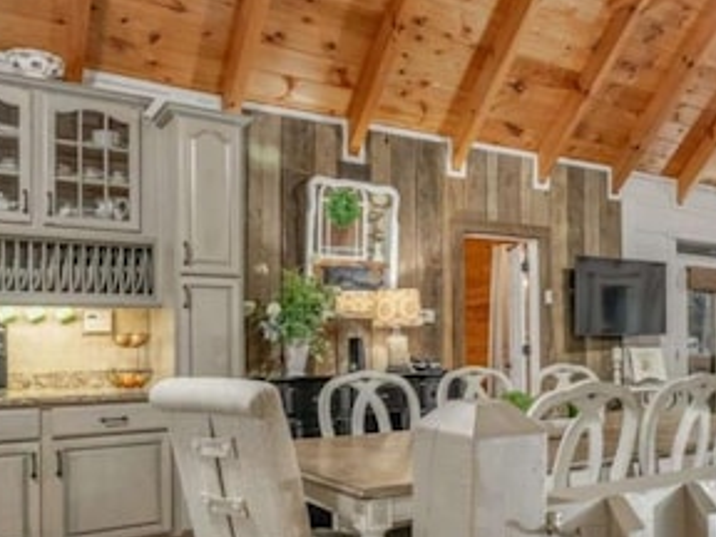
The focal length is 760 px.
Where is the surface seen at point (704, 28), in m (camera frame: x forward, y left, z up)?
(5.83, -2.71, 1.85)

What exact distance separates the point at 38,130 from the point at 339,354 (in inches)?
91.4

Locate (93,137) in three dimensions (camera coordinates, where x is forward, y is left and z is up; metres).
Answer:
(4.41, 1.42, 0.69)

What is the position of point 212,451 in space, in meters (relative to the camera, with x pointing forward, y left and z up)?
(2.08, 0.39, -0.50)

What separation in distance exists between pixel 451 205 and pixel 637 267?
200 cm

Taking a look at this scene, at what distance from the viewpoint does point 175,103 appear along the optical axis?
4.58 metres

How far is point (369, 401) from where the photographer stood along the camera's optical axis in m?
3.69

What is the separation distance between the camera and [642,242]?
7041mm

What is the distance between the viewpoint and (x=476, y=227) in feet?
20.1

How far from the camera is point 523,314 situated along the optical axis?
253 inches

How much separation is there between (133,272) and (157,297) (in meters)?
0.22

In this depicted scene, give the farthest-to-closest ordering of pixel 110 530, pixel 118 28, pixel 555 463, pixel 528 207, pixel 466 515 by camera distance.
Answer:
1. pixel 528 207
2. pixel 118 28
3. pixel 110 530
4. pixel 555 463
5. pixel 466 515

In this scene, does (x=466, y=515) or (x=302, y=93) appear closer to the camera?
(x=466, y=515)

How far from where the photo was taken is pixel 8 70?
4439 mm

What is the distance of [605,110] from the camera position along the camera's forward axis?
21.0 ft

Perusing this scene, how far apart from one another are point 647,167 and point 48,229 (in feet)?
17.5

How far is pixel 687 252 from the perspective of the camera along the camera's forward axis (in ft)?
24.2

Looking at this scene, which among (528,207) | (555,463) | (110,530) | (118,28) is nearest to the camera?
(555,463)

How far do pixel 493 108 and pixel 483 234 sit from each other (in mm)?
999

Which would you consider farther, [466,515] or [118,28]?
[118,28]

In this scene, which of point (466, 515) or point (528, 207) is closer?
point (466, 515)

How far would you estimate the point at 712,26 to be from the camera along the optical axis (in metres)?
5.77

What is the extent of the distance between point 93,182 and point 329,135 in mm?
1775
